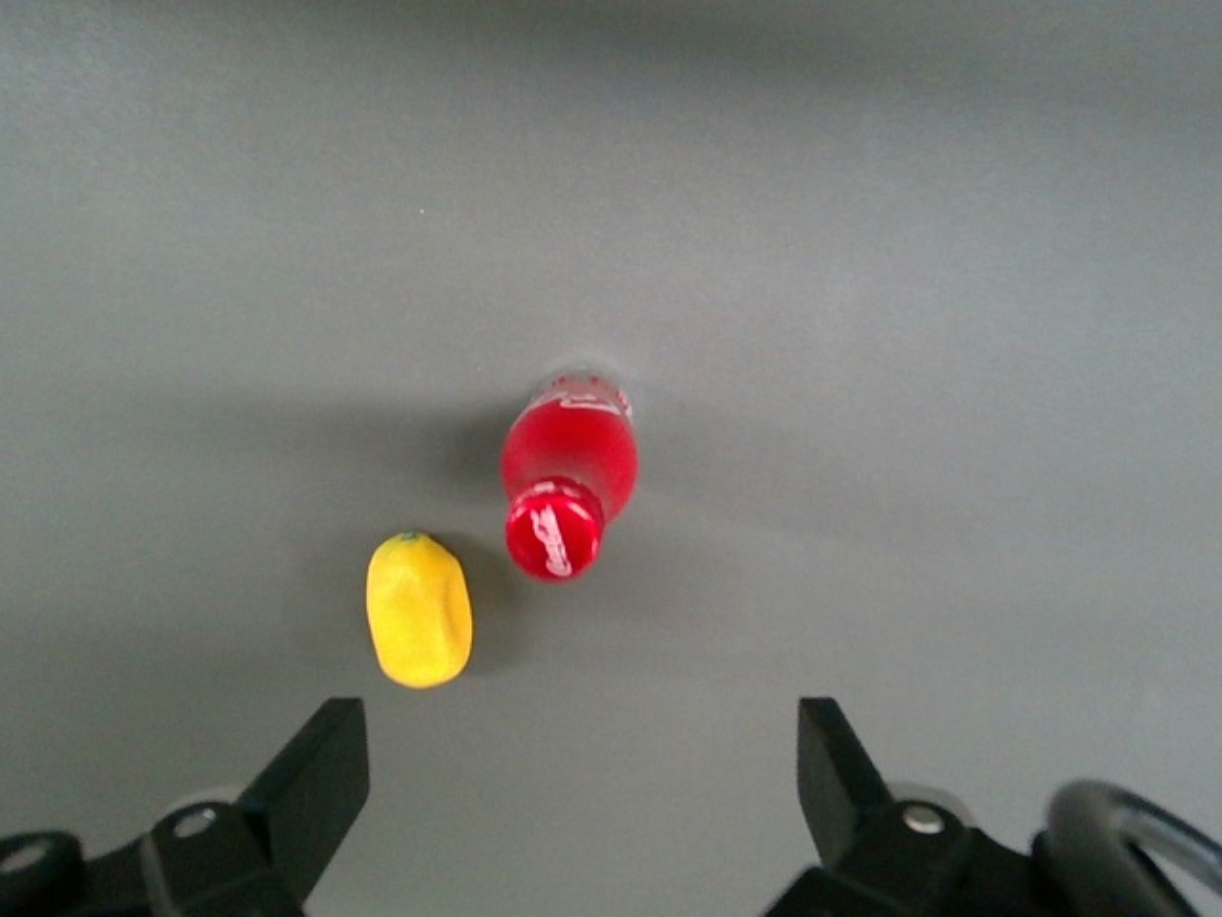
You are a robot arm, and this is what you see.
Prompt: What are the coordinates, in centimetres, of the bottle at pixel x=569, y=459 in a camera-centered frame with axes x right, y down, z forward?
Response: -1.5, 0.0, 22.9

